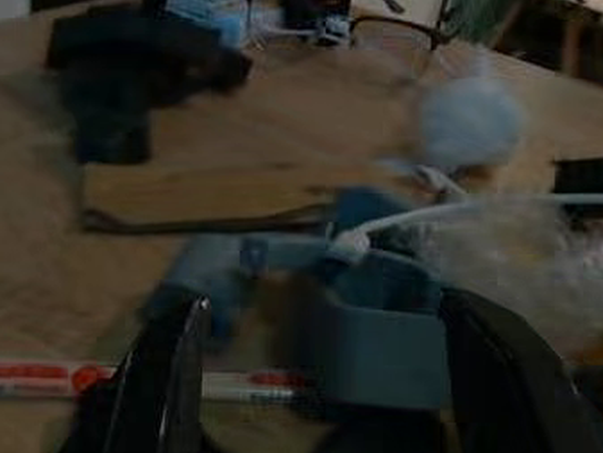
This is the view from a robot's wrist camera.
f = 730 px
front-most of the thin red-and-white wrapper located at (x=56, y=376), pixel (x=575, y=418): Pixel (x=575, y=418).
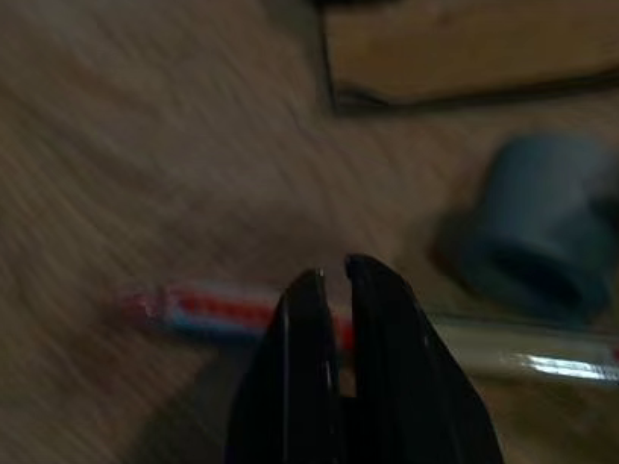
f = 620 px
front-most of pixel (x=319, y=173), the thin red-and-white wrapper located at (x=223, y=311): The thin red-and-white wrapper located at (x=223, y=311).
